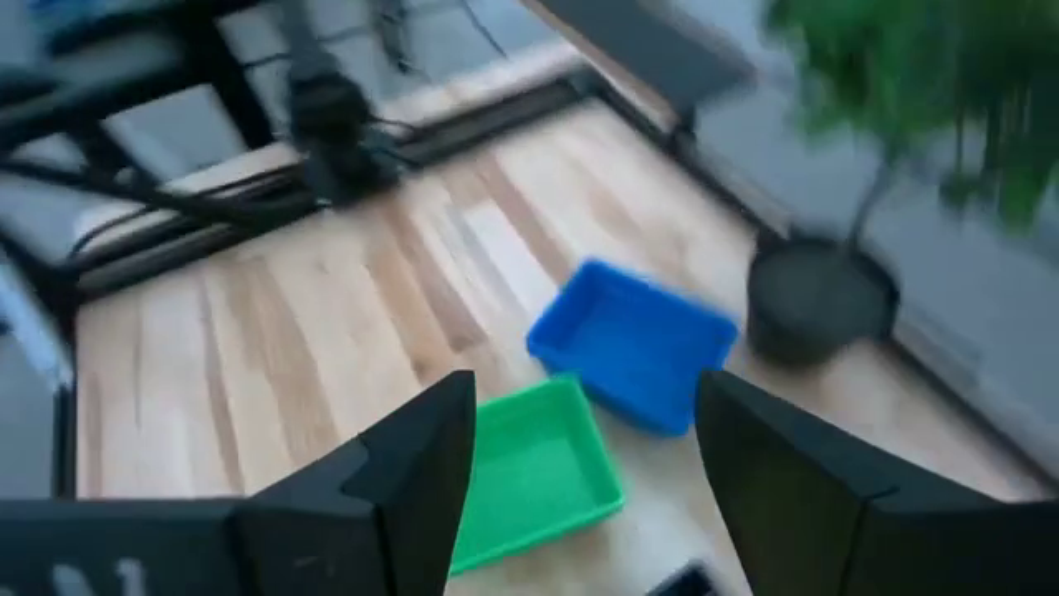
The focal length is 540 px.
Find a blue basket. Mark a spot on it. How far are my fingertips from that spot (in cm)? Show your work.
Where the fingertips would meet: pixel (584, 391), depth ≈ 10.9 cm
Blue basket: pixel (622, 333), depth ≈ 54.2 cm
Forward = object depth - fingertip depth = 54.2 - 10.9 = 43.3 cm
Right of the fingertips ≈ 8.1 cm
Down from the fingertips ≈ 1.5 cm
Straight-line distance = √(forward² + right² + down²) = √(43.3² + 8.1² + 1.5²) = 44.1 cm
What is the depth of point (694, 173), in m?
0.68
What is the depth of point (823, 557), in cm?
6.6
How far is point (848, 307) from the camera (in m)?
0.44
